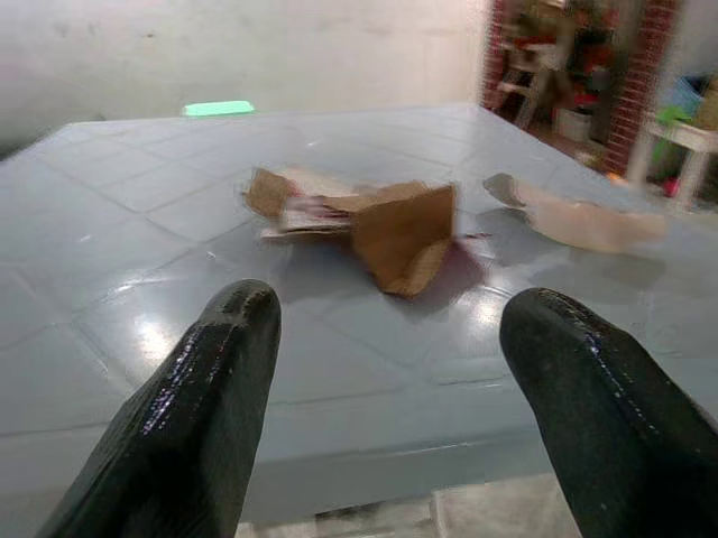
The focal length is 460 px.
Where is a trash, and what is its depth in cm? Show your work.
Location: (397, 226)
Endpoints: (274, 223), (450, 243)
Span in the image = √((450 - 274)² + (243 - 223)²) = 177 px
Real span ≈ 14.0 cm
Distance = focal length · real span / span in the image = 460 · 14.0 / 177 = 36.4 cm
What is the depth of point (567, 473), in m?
0.08
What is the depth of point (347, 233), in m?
0.35
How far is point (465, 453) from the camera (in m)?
0.21
